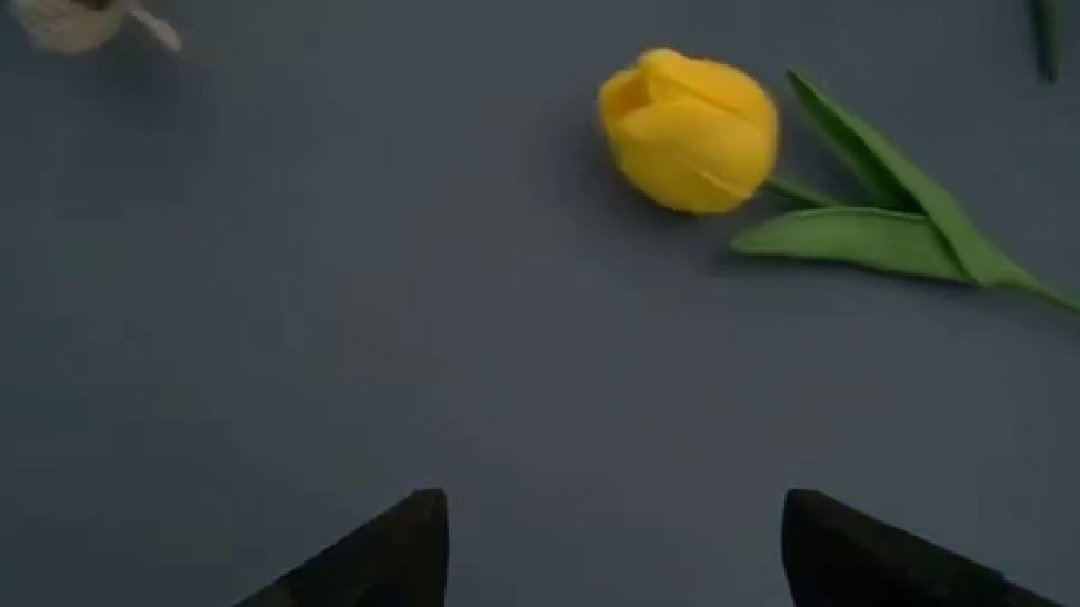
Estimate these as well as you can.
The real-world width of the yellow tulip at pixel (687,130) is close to 0.044 m.
